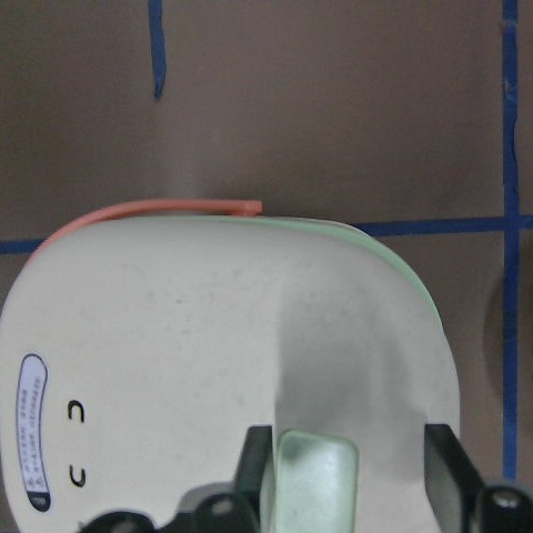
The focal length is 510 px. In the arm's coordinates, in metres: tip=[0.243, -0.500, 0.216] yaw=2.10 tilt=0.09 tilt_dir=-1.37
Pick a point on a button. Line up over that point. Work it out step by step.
Button: at (314, 483)
Going straight down, the gripper lands at: (349, 447)
Gap right in the picture ≈ -0.011 m
Gap up in the picture ≈ -0.010 m
Picture right, in the arm's axes = (cos(yaw), sin(yaw)) = (cos(2.10), sin(2.10)) = (-0.505, 0.863)
Picture up, in the arm's axes = (-sin(yaw), cos(yaw)) = (-0.863, -0.505)
Move = gap right · picture right + gap up · picture up = -0.011 · (-0.505, 0.863) + (-0.010) · (-0.863, -0.505) = (0.014, -0.004) m
Target = tip + move = (0.243, -0.500) + (0.014, -0.004) = (0.257, -0.504) m
Length of the move = √(0.014² + (-0.004)²) = 0.015 m
Lined up before moving (within 0.02 m)? 0.015 < 0.02, so yes
